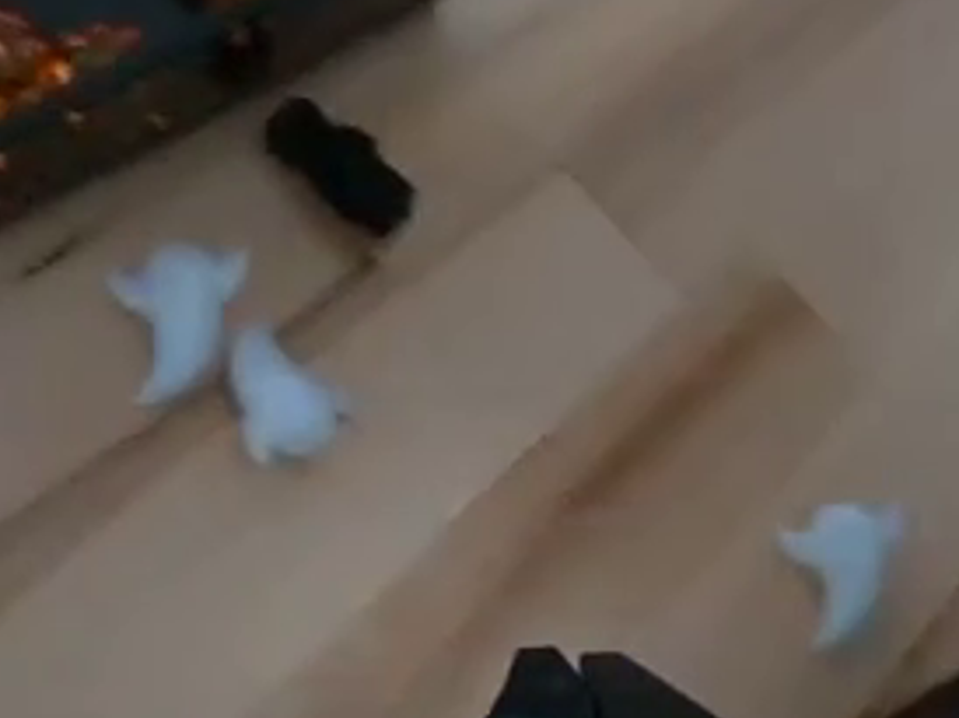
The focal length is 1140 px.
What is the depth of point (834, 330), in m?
0.274
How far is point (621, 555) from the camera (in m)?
0.241
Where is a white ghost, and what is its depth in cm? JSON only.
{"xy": [176, 292], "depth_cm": 21.7}
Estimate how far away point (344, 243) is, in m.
0.240
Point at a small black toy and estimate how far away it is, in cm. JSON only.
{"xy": [323, 148], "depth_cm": 23.2}
